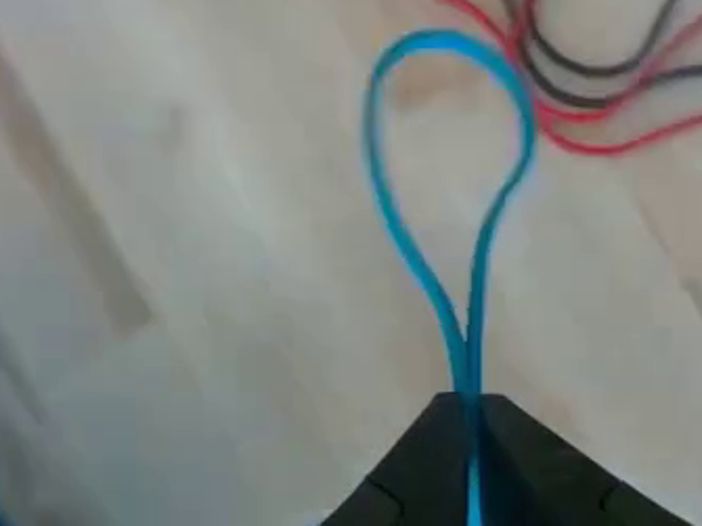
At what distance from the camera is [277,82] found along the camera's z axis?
19.6cm

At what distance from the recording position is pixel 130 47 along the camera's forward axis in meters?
0.203

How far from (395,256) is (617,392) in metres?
0.072

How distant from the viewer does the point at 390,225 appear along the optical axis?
0.190 m

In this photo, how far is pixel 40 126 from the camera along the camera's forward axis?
0.205 m

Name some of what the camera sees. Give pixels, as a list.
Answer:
- blue rubber band [449, 172]

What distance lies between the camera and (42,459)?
0.660ft

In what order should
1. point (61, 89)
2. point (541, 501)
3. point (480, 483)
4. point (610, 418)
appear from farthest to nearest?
point (61, 89) → point (610, 418) → point (480, 483) → point (541, 501)

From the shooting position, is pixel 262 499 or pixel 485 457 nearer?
pixel 485 457

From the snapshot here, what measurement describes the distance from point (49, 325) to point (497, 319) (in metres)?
0.129

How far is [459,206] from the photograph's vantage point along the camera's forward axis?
0.188m

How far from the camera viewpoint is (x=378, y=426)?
0.188 metres

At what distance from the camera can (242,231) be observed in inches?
7.72

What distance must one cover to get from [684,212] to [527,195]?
0.043 m

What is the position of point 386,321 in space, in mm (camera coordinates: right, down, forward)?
(10, 17, 189)

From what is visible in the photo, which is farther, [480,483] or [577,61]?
[577,61]

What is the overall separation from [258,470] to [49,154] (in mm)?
109

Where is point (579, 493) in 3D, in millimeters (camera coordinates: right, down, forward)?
(24, 24, 68)
